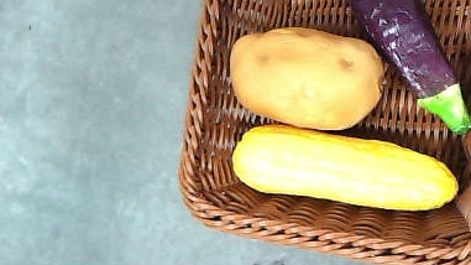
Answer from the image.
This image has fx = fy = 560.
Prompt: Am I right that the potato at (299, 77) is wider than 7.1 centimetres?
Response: No.

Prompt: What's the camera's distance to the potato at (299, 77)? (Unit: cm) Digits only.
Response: 30.6

